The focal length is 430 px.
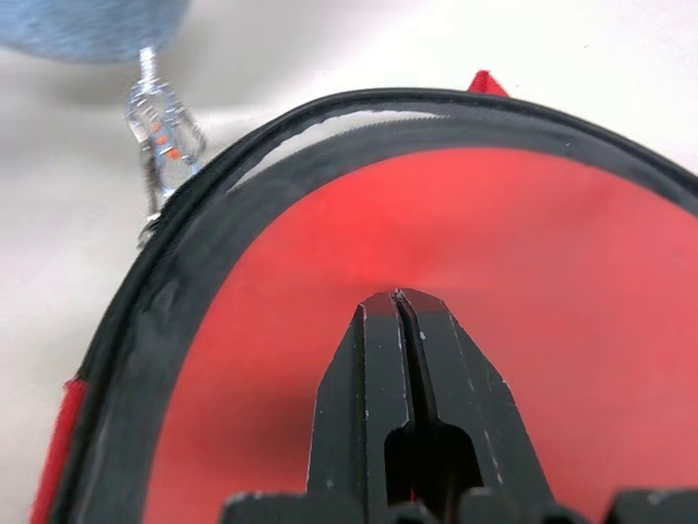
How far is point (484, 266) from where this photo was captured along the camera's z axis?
0.11 meters

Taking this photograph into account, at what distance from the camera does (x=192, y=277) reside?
10.6cm

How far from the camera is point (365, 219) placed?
11.6cm

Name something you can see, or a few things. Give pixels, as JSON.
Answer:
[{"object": "small metal clasp", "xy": [158, 121]}]

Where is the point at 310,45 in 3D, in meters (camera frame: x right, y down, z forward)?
(-0.014, -0.091, 0.181)

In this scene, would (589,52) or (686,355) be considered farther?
(589,52)

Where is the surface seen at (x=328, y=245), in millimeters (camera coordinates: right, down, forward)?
(-4, -4, 112)

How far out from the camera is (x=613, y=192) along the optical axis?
12.4cm

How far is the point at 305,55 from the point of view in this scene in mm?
178

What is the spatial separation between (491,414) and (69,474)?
9.0 centimetres

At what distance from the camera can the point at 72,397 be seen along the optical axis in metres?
0.09

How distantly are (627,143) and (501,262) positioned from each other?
6.5cm

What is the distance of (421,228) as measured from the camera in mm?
116

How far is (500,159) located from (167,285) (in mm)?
100

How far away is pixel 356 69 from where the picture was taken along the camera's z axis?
17.3 centimetres

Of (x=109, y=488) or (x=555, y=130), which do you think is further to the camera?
(x=555, y=130)

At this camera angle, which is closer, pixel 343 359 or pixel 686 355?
pixel 343 359

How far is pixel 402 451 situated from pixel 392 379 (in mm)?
10
